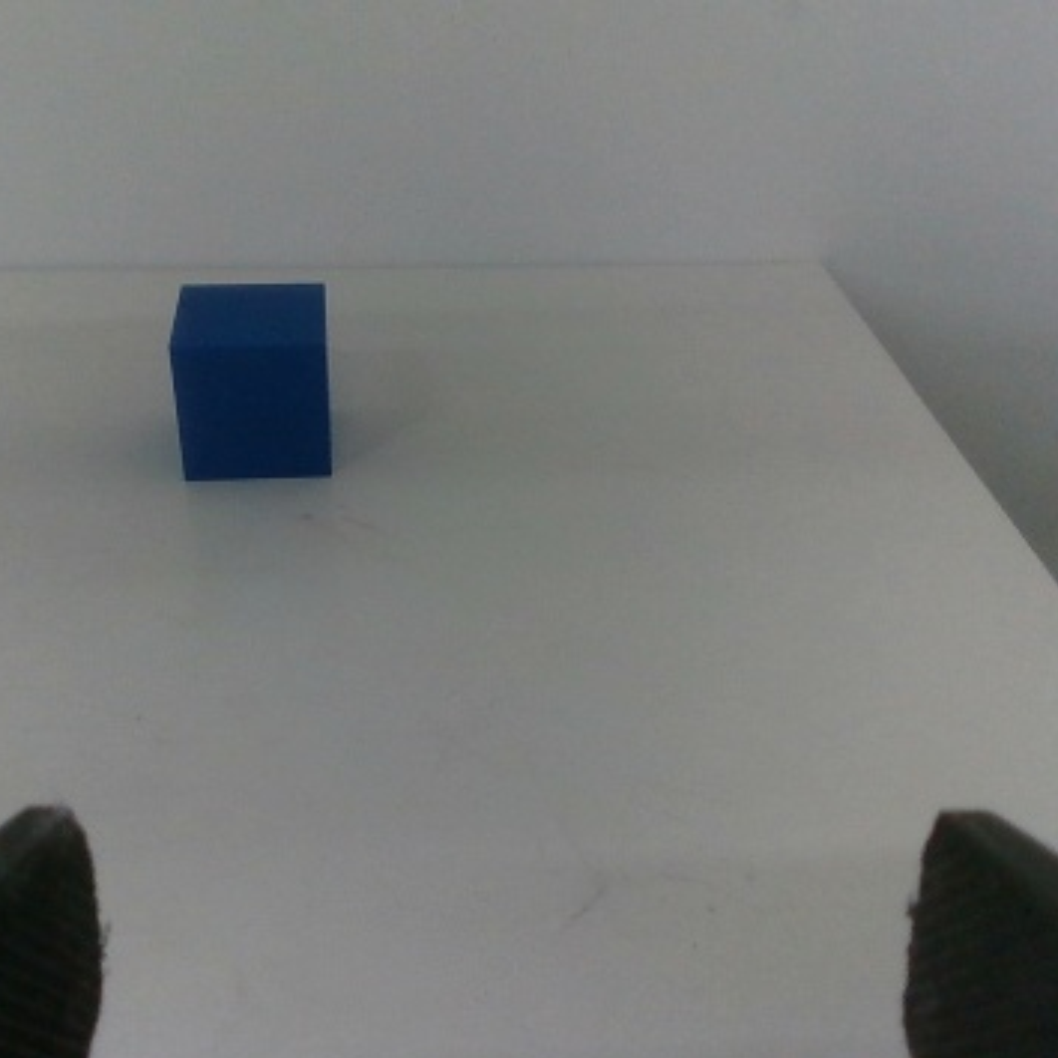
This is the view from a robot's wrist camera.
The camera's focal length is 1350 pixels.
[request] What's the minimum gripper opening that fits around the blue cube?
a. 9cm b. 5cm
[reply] b. 5cm
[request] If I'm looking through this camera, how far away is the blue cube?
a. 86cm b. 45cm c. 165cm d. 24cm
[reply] b. 45cm
